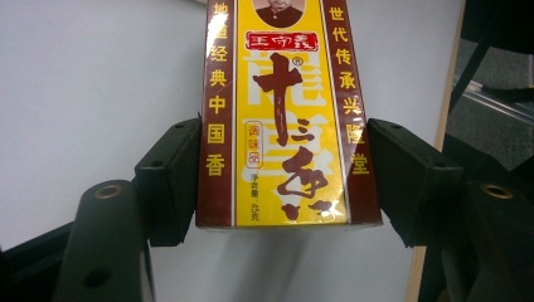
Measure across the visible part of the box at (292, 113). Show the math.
Actual span ≈ 5.2 cm
Edge pixels: (203, 113), (363, 113)
Apparent span = 363 - 203 = 160 px
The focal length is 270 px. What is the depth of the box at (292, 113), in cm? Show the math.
Depth = focal length · actual span / apparent span = 270 · 5.2 / 160 = 8.8 cm
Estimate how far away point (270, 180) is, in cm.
8.0
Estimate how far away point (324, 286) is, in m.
0.123
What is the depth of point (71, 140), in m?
0.142
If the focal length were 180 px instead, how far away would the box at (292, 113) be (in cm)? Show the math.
Depth = focal length · actual span / apparent span = 180 · 5.2 / 160 = 5.8 cm
